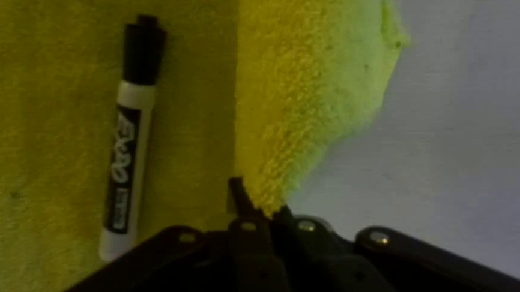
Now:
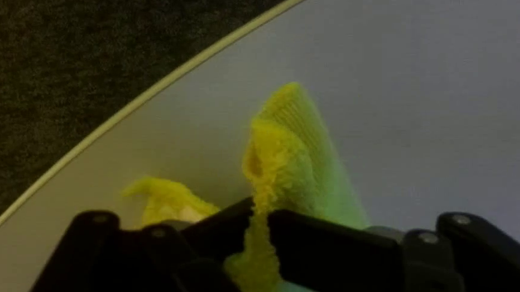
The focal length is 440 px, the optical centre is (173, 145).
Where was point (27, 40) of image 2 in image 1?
out of view
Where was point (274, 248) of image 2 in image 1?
on the gripper
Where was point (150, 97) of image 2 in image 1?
out of view
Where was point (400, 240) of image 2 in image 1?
on the gripper
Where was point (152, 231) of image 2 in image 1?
on the gripper
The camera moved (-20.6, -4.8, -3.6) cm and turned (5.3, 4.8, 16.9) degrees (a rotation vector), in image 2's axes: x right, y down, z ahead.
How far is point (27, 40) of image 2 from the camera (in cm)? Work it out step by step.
Same point in image 1: out of view, so can't triangulate
Estimated depth: about 91.1 cm
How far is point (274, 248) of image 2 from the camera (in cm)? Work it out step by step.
Same point in image 1: it moves with the camera, so can't triangulate
Estimated depth: about 14.0 cm
